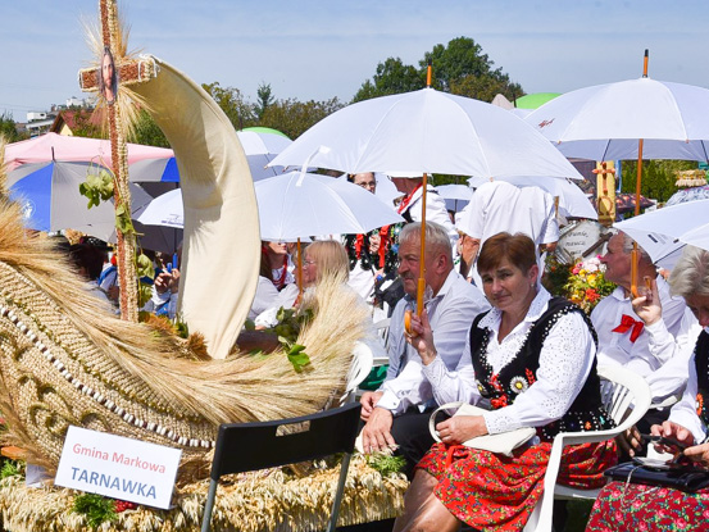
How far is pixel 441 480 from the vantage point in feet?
12.7

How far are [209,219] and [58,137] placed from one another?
29.4 ft

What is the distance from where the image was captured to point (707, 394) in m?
3.46

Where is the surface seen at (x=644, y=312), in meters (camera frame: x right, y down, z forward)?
(1.33, 0.21, 4.75)

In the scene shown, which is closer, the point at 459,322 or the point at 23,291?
the point at 23,291

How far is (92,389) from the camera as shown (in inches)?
112

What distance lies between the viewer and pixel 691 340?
15.8 feet

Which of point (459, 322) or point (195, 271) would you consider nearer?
point (195, 271)

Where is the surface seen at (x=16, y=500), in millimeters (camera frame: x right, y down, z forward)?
(-999, 693, 2969)

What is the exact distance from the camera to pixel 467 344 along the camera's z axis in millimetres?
4348

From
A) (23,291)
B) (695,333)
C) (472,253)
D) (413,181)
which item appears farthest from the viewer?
(413,181)

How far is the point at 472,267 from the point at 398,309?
1.52 meters

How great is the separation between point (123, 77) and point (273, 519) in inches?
55.7

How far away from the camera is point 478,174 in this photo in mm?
4161

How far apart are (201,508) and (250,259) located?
81 centimetres

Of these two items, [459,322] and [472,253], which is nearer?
[459,322]

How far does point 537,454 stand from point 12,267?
205cm

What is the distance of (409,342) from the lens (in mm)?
4266

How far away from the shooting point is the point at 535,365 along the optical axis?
12.7ft

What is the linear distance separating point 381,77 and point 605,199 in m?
68.2

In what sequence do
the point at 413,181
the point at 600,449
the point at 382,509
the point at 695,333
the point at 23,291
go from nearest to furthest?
the point at 23,291 < the point at 382,509 < the point at 600,449 < the point at 695,333 < the point at 413,181

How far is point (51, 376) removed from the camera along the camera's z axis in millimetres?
2841

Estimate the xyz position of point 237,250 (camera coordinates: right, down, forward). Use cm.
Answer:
(-38, -5, 328)
